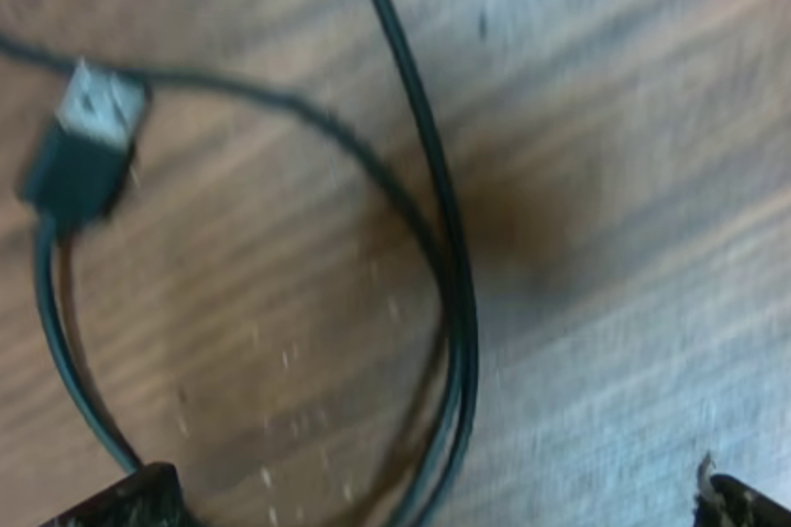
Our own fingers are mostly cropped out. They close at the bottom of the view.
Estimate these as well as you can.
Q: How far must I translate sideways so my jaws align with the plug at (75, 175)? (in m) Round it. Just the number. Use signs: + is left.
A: 0.08
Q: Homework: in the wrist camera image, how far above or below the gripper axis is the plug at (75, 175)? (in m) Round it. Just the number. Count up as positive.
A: 0.04
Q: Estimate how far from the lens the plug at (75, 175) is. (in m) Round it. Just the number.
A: 0.12
